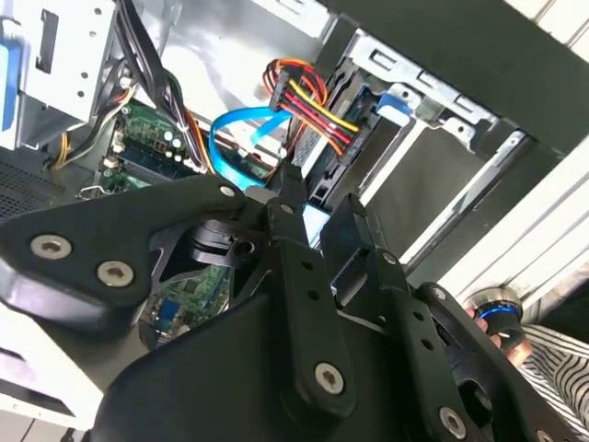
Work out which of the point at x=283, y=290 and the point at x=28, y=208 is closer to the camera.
the point at x=283, y=290
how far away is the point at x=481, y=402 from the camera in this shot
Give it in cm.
9.0 centimetres
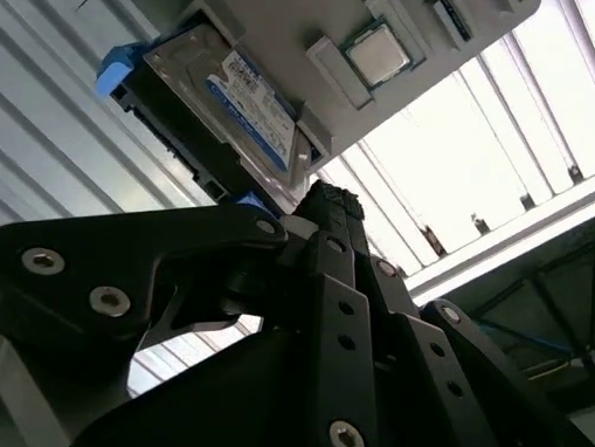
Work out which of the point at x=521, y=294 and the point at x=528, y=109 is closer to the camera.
the point at x=528, y=109
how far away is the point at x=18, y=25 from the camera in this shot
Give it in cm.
32.5 centimetres
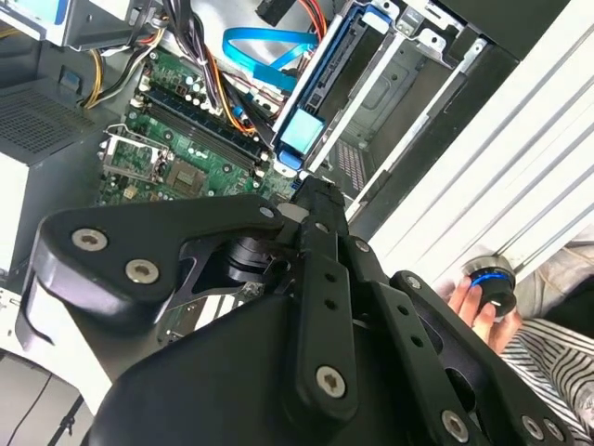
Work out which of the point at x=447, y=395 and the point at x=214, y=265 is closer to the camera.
the point at x=447, y=395
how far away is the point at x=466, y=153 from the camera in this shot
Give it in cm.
41.8 centimetres
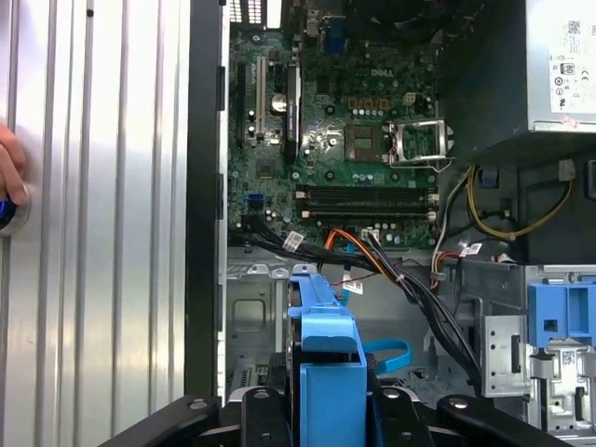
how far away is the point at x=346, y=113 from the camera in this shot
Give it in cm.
42.0 centimetres
